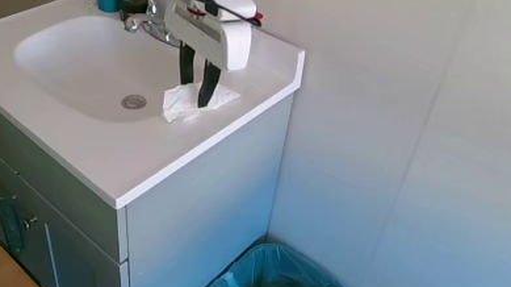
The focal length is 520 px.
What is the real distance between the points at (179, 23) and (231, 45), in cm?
14.7
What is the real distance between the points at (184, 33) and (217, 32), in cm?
9.4
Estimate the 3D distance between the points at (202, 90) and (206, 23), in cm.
11.5
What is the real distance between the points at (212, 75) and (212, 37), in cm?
6.9
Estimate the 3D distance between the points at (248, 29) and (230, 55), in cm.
4.8
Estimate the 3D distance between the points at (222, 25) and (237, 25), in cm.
2.2
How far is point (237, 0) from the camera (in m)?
0.755
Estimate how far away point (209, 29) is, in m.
0.799
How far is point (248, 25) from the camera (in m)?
0.765
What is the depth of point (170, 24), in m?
0.897
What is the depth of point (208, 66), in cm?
82.8
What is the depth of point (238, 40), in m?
0.758
